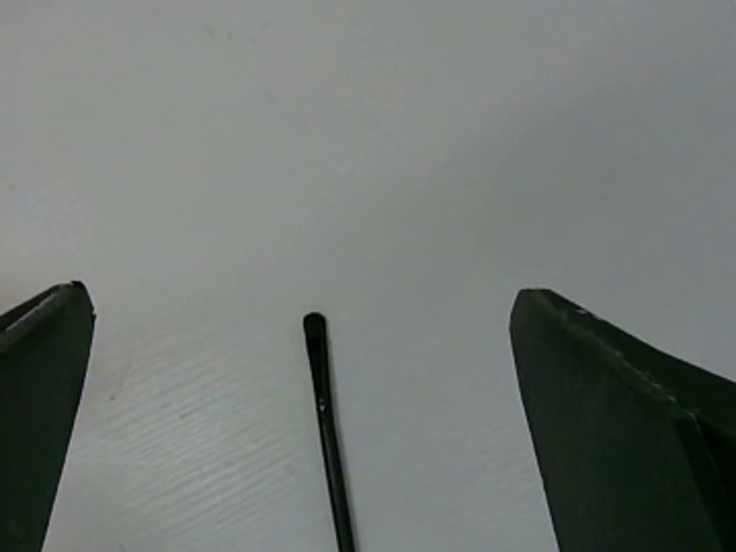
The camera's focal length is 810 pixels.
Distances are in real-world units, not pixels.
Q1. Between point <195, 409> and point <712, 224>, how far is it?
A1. 9.7 inches.

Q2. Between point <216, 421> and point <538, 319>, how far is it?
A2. 10.2 inches.

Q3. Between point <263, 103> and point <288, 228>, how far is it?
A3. 3.1 inches.

